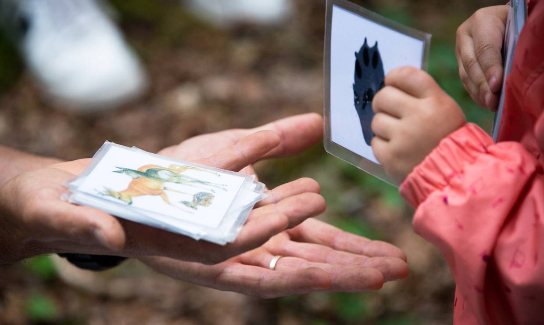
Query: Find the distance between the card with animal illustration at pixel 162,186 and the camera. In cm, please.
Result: Roughly 49.8 centimeters.
